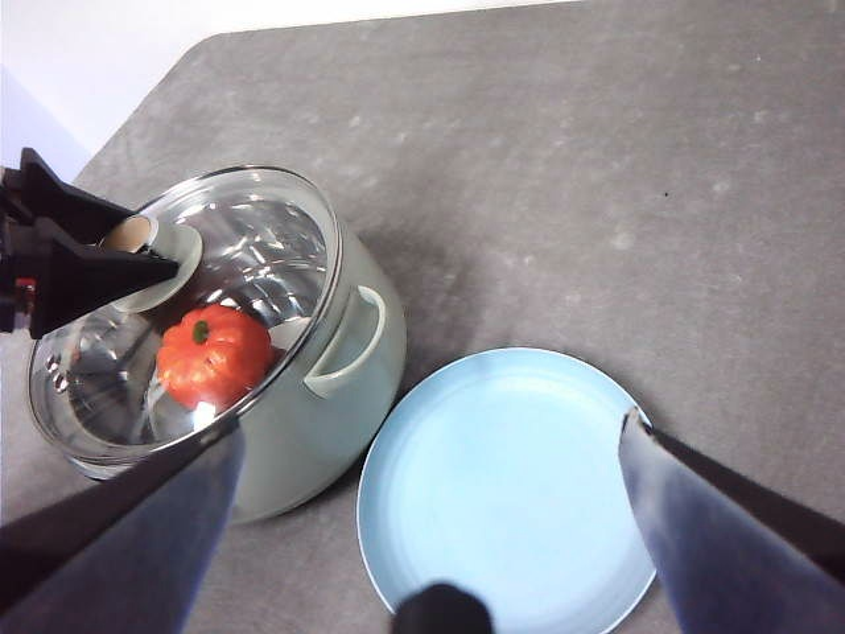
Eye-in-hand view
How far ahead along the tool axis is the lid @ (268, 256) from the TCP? About 36.5 cm, forward only.
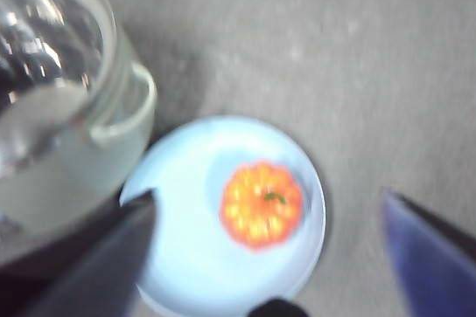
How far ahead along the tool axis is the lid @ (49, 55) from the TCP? About 31.9 cm, forward only.
